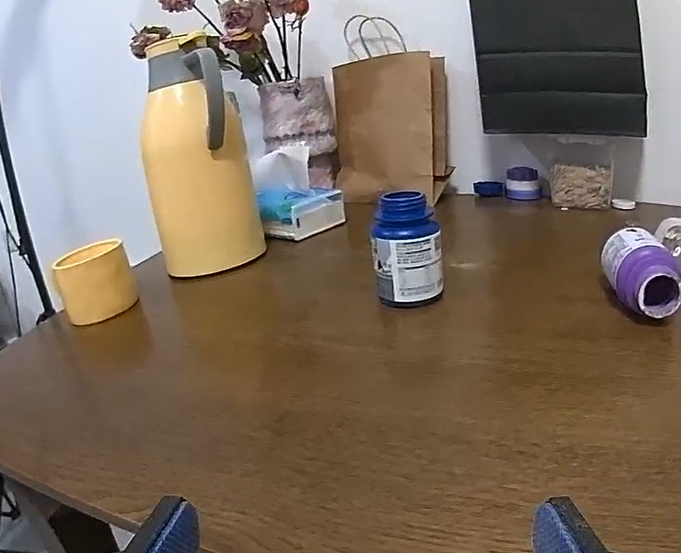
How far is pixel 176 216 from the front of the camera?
24.21 inches

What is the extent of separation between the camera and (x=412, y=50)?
0.843 metres

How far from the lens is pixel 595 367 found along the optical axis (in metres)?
0.331

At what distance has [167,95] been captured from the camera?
579 mm

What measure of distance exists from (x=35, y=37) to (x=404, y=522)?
1.566 m

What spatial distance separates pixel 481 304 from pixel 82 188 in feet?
4.108

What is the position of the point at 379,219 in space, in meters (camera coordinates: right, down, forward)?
(0.034, -0.051, 0.454)

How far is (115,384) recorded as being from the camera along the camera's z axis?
40.8 centimetres

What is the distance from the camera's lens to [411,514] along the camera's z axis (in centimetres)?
23.4

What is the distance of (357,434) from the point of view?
0.302 m

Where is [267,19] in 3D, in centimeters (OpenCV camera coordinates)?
(-12.3, -42.9, 77.2)

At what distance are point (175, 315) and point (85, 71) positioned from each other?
99.0 centimetres

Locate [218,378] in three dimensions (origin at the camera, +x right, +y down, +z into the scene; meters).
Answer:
(-0.097, 0.079, 0.393)

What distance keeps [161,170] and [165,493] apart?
1.417ft

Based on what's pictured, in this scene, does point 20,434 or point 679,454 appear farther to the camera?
point 20,434

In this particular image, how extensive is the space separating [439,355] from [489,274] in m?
0.172

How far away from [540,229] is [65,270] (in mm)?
595

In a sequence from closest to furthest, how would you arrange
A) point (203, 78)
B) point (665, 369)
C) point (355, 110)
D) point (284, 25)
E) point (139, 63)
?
point (665, 369) < point (203, 78) < point (284, 25) < point (355, 110) < point (139, 63)

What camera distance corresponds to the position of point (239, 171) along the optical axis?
24.86 inches

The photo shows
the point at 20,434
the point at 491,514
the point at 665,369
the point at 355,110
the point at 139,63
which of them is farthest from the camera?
the point at 139,63

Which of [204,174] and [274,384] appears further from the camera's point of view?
[204,174]

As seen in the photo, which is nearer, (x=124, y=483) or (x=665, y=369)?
(x=124, y=483)

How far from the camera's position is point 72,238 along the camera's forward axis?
1.413 meters
